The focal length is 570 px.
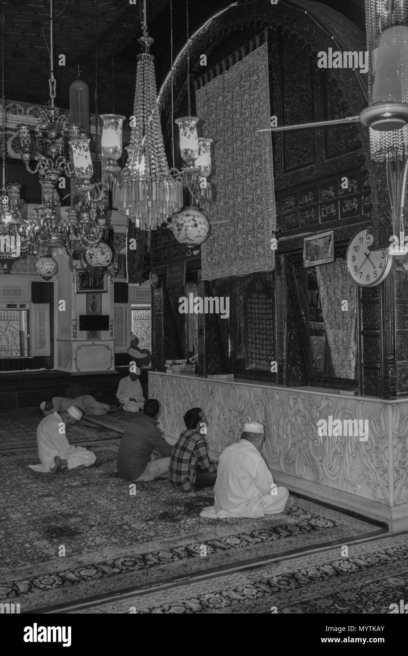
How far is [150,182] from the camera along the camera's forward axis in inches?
139

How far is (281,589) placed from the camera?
2861 mm

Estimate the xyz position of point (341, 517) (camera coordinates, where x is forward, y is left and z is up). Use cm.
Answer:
(401, -97, -134)

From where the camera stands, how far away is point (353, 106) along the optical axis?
423 cm

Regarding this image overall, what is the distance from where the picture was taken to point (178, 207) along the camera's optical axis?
370 cm

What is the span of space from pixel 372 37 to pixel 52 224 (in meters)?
3.80

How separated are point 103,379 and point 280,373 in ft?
19.3

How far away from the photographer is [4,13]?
20.2ft

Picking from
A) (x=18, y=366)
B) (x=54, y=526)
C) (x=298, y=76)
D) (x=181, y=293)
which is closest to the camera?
(x=54, y=526)

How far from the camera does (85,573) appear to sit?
3131 millimetres

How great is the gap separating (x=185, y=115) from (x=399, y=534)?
508 centimetres

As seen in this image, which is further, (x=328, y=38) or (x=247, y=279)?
(x=247, y=279)

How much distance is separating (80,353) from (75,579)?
758 cm

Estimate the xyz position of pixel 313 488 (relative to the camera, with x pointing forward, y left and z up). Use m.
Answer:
(4.55, -0.87, -1.28)

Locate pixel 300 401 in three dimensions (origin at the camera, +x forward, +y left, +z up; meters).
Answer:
(4.68, -0.80, -0.61)

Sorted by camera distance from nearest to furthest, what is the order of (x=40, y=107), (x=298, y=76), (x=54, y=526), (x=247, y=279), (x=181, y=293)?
1. (x=54, y=526)
2. (x=298, y=76)
3. (x=247, y=279)
4. (x=181, y=293)
5. (x=40, y=107)

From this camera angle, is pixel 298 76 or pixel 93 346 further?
pixel 93 346

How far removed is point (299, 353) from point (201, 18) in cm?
378

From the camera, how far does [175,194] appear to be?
3.60 metres

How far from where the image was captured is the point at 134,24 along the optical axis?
652 centimetres

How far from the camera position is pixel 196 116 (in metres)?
6.31

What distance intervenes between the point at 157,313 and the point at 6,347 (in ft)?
15.4

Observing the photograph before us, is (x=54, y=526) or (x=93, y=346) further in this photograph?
(x=93, y=346)
